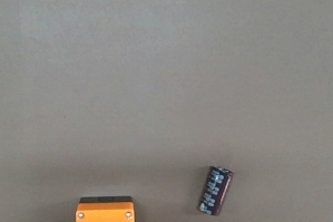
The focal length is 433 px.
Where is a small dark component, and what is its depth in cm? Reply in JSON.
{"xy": [216, 190], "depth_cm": 56.4}
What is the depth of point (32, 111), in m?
0.57
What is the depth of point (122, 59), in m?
0.56
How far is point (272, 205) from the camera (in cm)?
59.7
